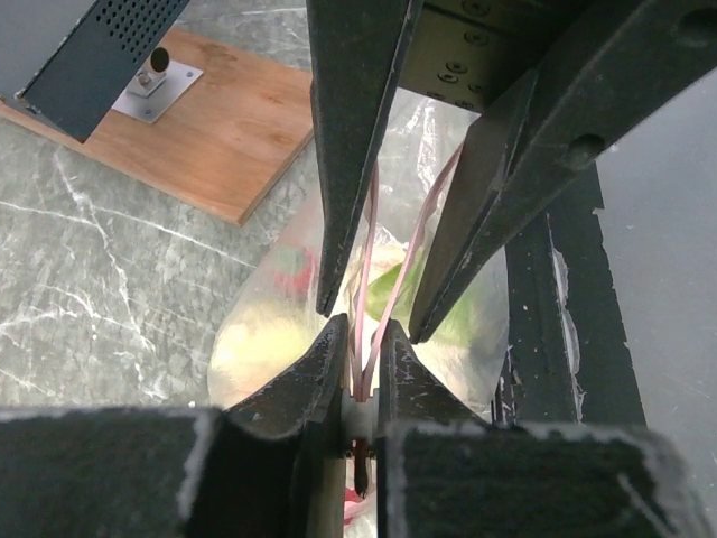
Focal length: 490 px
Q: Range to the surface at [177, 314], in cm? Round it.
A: about 47 centimetres
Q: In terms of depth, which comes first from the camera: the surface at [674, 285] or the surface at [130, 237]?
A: the surface at [674, 285]
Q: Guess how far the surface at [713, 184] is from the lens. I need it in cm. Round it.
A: about 49 centimetres
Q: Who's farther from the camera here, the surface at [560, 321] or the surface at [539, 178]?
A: the surface at [560, 321]
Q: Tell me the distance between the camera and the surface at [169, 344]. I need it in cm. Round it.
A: about 45 centimetres
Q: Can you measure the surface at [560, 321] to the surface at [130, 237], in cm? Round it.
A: about 43 centimetres
